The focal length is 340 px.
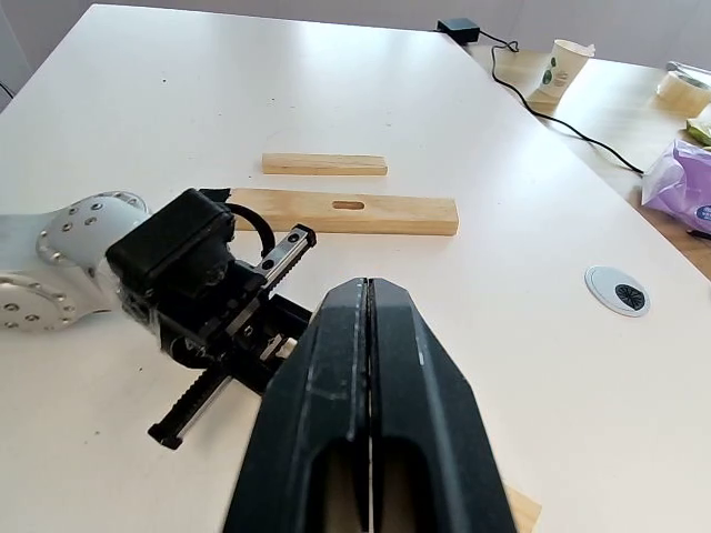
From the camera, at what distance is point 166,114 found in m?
0.403

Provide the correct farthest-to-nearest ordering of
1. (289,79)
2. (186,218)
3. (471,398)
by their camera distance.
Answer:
(289,79) → (186,218) → (471,398)

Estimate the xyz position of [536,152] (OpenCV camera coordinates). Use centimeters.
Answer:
(24.1, -17.2, 47.3)

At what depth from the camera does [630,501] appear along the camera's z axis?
21.1cm

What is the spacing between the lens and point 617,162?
1.818ft

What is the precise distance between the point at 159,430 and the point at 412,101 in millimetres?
527

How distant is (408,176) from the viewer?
0.396 meters

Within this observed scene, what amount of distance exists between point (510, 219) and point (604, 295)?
11.7 cm

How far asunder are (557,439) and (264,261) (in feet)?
0.740

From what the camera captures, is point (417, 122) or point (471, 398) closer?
point (471, 398)

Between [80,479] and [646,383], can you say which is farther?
[646,383]

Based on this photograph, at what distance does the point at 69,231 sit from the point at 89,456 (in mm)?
127

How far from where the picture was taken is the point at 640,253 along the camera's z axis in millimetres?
366

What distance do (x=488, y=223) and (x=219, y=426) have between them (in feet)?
1.012

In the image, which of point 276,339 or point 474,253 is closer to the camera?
point 276,339

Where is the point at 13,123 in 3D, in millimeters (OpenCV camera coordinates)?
(-380, -165, 358)

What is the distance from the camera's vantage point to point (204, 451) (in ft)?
0.642

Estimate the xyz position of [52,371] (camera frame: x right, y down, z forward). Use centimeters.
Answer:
(-19.3, 5.9, 20.8)

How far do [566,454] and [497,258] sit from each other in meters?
0.172

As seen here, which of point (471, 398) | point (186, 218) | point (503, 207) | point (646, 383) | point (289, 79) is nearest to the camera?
point (471, 398)

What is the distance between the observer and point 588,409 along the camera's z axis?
0.808 ft

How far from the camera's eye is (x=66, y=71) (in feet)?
1.453

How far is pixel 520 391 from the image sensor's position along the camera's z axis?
0.247 metres
